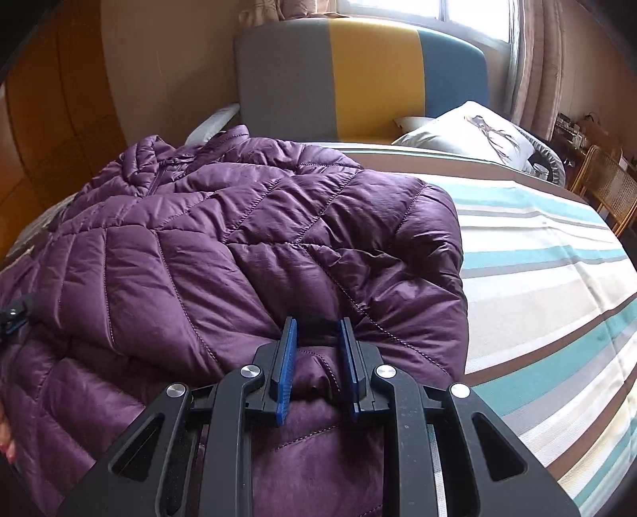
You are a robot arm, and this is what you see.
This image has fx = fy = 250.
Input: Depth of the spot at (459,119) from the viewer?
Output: approx. 55.7 cm
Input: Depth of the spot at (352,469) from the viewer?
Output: approx. 7.2 cm
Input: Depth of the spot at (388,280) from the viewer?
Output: approx. 12.6 cm
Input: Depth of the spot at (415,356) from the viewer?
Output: approx. 10.1 cm
